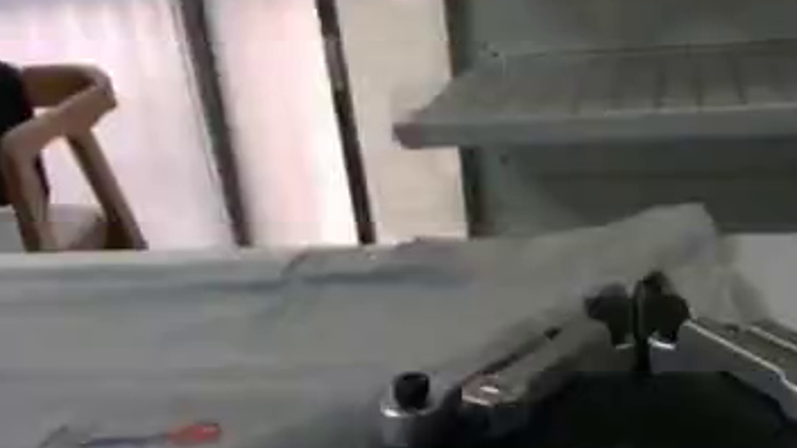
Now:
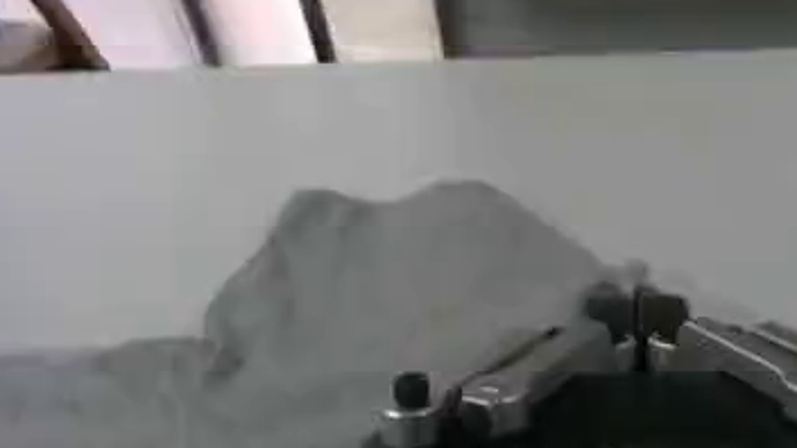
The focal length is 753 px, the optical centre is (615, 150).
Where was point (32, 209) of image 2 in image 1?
[155, 359]
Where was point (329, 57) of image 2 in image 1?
[370, 238]
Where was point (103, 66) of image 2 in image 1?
[142, 246]
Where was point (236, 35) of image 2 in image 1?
[271, 221]
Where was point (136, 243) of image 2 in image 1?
[248, 387]
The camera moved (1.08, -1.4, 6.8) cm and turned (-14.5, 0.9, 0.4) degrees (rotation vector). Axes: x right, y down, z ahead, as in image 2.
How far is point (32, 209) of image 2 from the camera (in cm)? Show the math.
In image 1: (155, 359)
Lens distortion: too large to triangulate
Depth ≈ 30.6 cm
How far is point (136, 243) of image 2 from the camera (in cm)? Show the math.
In image 1: (248, 387)
Lens distortion: small
Corrected for the turn = (248, 387) rotated by (14.5, -0.9, -0.4) degrees = (251, 193)
Disparity in x = 251 − 136 = 115 px
Pixels from centre = 251 − 615 = -364 px
Depth = (focal length × move right − pixels from centre × move ahead) ÷ disparity = (753 × 1.08 − (-364) × 6.8) ÷ 115 = (813.24 − (-2475.2)) ÷ 115 = 3288.44 ÷ 115 = 28.6 cm
